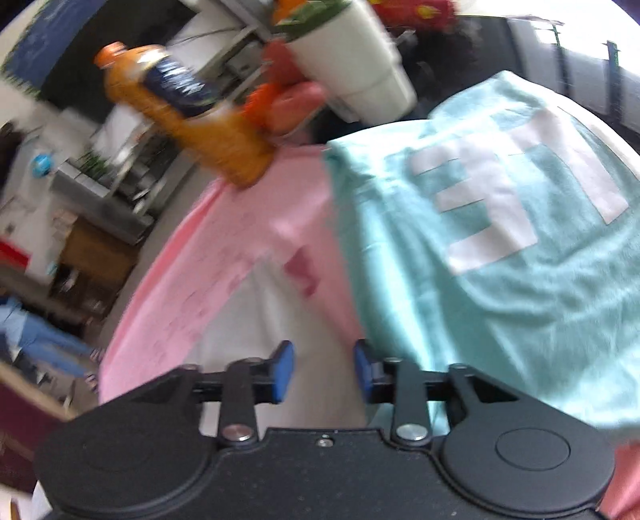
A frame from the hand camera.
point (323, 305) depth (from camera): 232 mm.
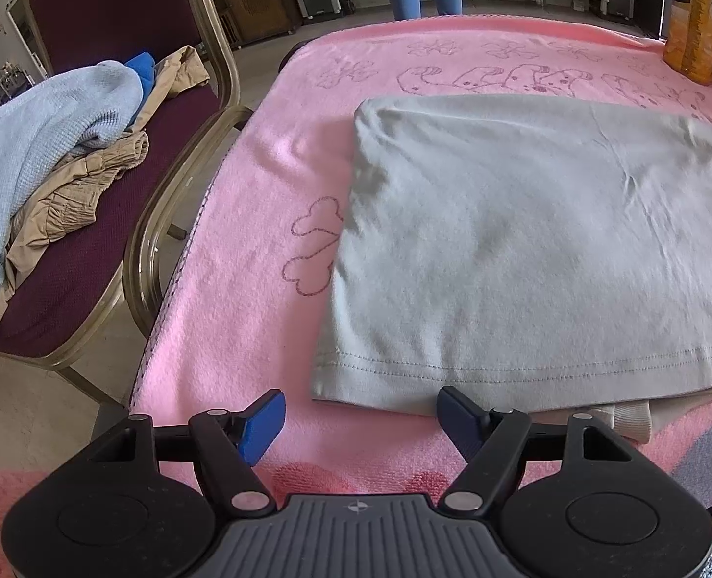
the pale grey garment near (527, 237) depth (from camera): 182 mm.
